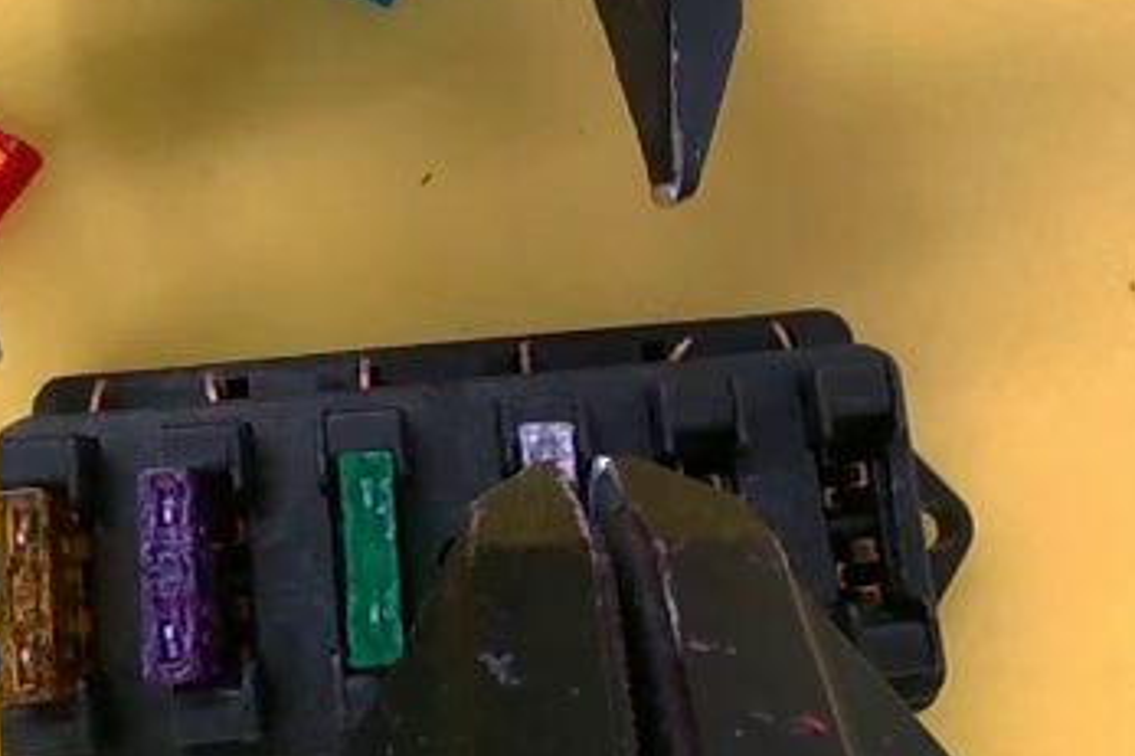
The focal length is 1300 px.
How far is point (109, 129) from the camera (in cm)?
16.2
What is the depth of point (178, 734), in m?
0.118
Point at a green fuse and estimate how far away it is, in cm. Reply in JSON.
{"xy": [361, 469], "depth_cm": 11.8}
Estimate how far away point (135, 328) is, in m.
0.156
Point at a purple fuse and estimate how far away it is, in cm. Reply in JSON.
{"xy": [181, 561], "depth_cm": 11.6}
